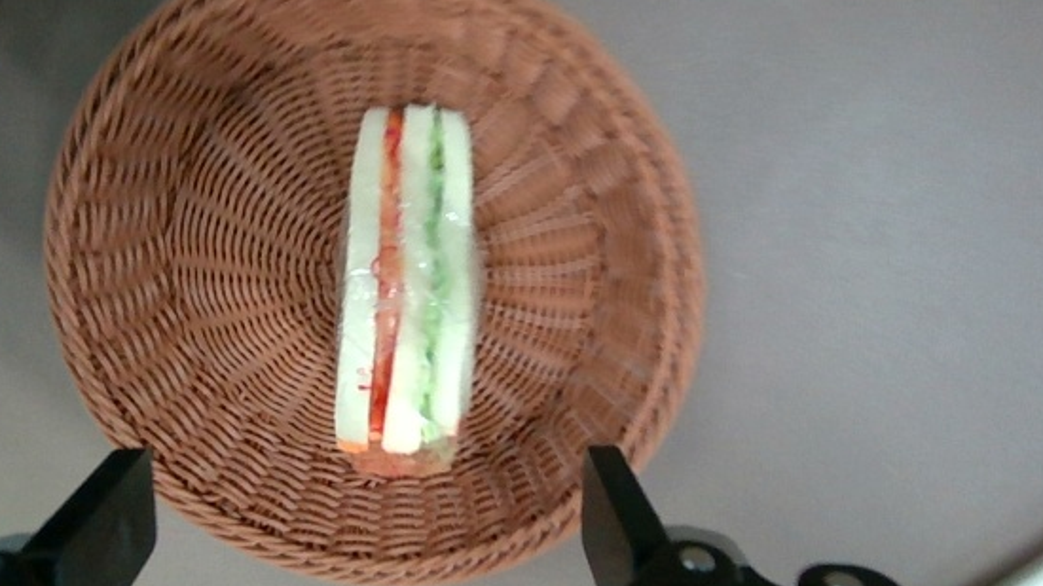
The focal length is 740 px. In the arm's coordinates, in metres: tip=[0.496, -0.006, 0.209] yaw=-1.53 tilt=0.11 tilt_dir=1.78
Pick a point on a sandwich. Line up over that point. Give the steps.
Sandwich: pixel (406, 291)
Going straight down, the gripper lands at: (465, 288)
Offset right in the image ≈ -0.023 m
Offset up in the image ≈ 0.001 m
Image right, in the arm's axes = (cos(yaw), sin(yaw)) = (cos(-1.53), sin(-1.53)) = (0.041, -0.999)
Image up, in the arm's axes = (-sin(yaw), cos(yaw)) = (0.999, 0.041)
Move = offset right * image right + offset up * image up = -0.023 * (0.041, -0.999) + 0.001 * (0.999, 0.041) = (0.000, 0.023) m
New position = tip + move = (0.496, -0.006) + (0.000, 0.023) = (0.496, 0.017) m
Length of the move = sqrt(0.000^2 + 0.023^2) = 0.023 m
Lined up already (within 0.02 m)? 0.023 >= 0.02, so no
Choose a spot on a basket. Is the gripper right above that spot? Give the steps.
Basket: pixel (192, 188)
Going straight down, the gripper lands at: (465, 288)
Offset right in the image ≈ -0.144 m
Offset up in the image ≈ 0.029 m
Image right, in the arm's axes = (cos(yaw), sin(yaw)) = (cos(-1.53), sin(-1.53)) = (0.041, -0.999)
Image up, in the arm's axes = (-sin(yaw), cos(yaw)) = (0.999, 0.041)
Move = offset right * image right + offset up * image up = -0.144 * (0.041, -0.999) + 0.029 * (0.999, 0.041) = (0.023, 0.145) m
New position = tip + move = (0.496, -0.006) + (0.023, 0.145) = (0.519, 0.139) m
Length of the move = sqrt(0.023^2 + 0.145^2) = 0.147 m
Lined up (within 0.02 m)? 0.147 >= 0.02, so no
